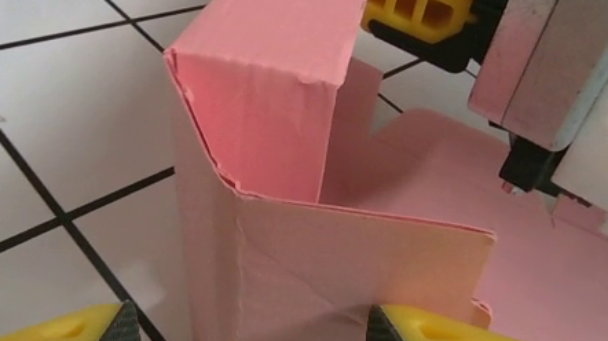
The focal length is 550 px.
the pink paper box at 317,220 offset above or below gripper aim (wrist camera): 23 mm up
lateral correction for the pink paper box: 10 mm to the right
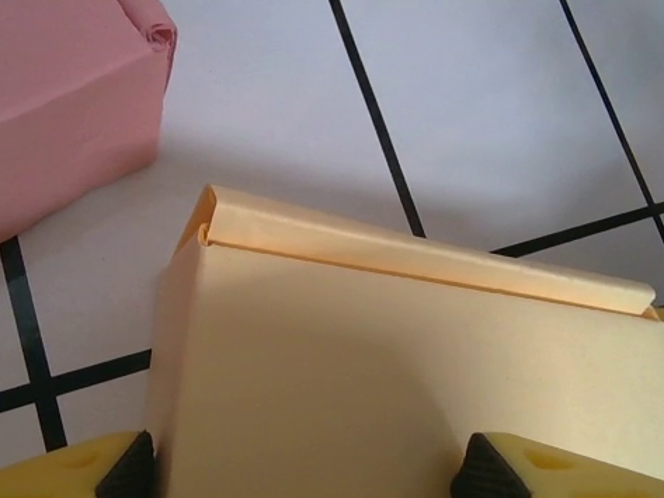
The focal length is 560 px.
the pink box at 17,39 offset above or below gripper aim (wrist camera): 65 mm up
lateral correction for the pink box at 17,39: 46 mm to the left
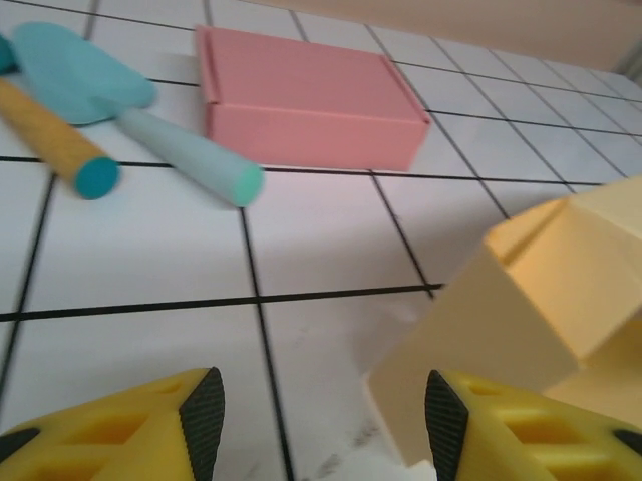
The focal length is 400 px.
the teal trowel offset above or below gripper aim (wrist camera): 55 mm up
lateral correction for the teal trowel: 161 mm to the left
